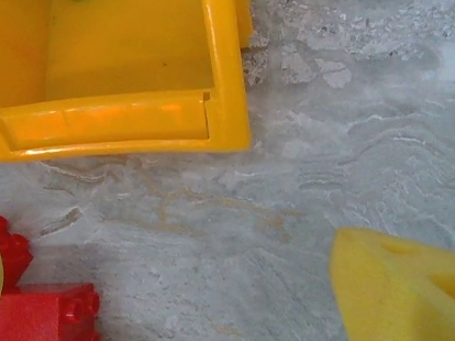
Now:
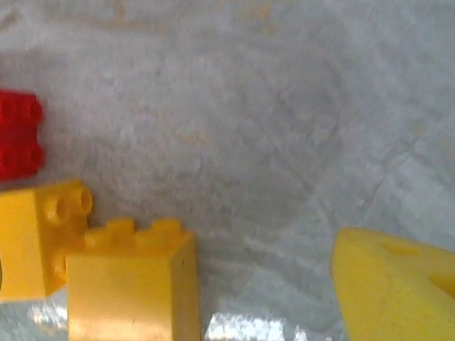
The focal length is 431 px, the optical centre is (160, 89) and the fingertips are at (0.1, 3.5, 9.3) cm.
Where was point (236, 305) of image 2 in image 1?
out of view
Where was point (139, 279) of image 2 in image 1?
out of view
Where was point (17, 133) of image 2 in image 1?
[83, 326]
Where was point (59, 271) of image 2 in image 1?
out of view
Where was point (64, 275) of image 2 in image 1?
out of view
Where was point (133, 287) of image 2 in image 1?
out of view
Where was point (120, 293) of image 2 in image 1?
out of view
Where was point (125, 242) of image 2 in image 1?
out of view
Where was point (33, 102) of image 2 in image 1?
[93, 295]
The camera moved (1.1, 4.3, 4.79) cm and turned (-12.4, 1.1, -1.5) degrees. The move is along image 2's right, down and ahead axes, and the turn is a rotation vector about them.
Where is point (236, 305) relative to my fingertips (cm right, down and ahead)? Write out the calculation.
In image 1: out of view, so can't triangulate
Estimated depth: about 13.8 cm
Right of the camera = (x - centre x) * depth / focal length = (236 - 160) * 13.8 / 431 = 2.4 cm
Down from the camera = (y - centre y) * depth / focal length = (305 - 89) * 13.8 / 431 = 6.9 cm
From the fingertips = (right, down, depth) - fingertips = (2.4, 6.9, 13.8) - (0.1, 3.5, 9.3) = (2.3, 3.4, 4.5) cm
Between the fingers? no
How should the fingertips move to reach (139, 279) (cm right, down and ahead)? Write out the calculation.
In image 1: out of view, so can't triangulate
Estimated depth: about 11.6 cm
Right of the camera = (x - centre x) * depth / focal length = (139 - 160) * 11.6 / 431 = -0.6 cm
Down from the camera = (y - centre y) * depth / focal length = (279 - 89) * 11.6 / 431 = 5.1 cm
From the fingertips = (right, down, depth) - fingertips = (-0.6, 5.1, 11.6) - (0.1, 3.5, 9.3) = (-0.7, 1.6, 2.3) cm
Between the fingers? no
